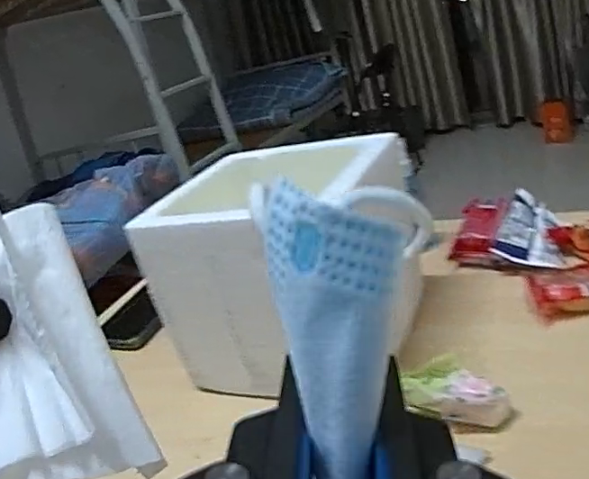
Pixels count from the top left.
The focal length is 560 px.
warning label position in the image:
Can't see any warning label.
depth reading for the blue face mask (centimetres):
9
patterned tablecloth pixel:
No patterned tablecloth in this image.
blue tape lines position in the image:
Not in the image.
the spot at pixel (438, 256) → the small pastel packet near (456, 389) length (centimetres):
25
